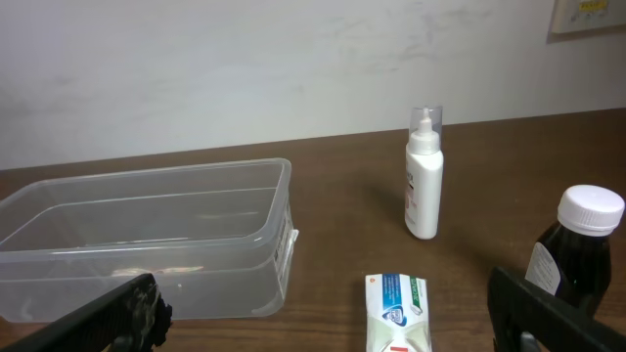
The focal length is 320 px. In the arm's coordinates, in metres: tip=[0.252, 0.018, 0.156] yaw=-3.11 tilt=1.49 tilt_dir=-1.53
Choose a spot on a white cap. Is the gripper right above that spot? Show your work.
White cap: pixel (592, 204)
Going straight down, the gripper lands: below the image
Error right in the image: about 0.165 m
Error up in the image: about 0.094 m
Image right, in the arm's axes = (cos(yaw), sin(yaw)) = (cos(-3.11), sin(-3.11)) = (-1.000, -0.032)
Image up, in the arm's axes = (-sin(yaw), cos(yaw)) = (0.032, -1.000)
Move = error right * image right + error up * image up = 0.165 * (-1.000, -0.032) + 0.094 * (0.032, -1.000) = (-0.162, -0.099) m
Goal = tip + move = (0.252, 0.018) + (-0.162, -0.099) = (0.090, -0.081) m
Length of the move = sqrt((-0.162)^2 + (-0.099)^2) = 0.190 m
Lined up (within 0.02 m)? 0.190 >= 0.02, so no
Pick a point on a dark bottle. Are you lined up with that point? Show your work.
Dark bottle: pixel (570, 260)
Going straight down, the gripper lands: below the image
Error right in the image: about 0.162 m
Error up in the image: about 0.091 m
Image right, in the arm's axes = (cos(yaw), sin(yaw)) = (cos(-3.11), sin(-3.11)) = (-1.000, -0.032)
Image up, in the arm's axes = (-sin(yaw), cos(yaw)) = (0.032, -1.000)
Move = error right * image right + error up * image up = 0.162 * (-1.000, -0.032) + 0.091 * (0.032, -1.000) = (-0.159, -0.096) m
Goal = tip + move = (0.252, 0.018) + (-0.159, -0.096) = (0.093, -0.078) m
Length of the move = sqrt((-0.159)^2 + (-0.096)^2) = 0.186 m
Lined up (within 0.02 m)? 0.186 >= 0.02, so no
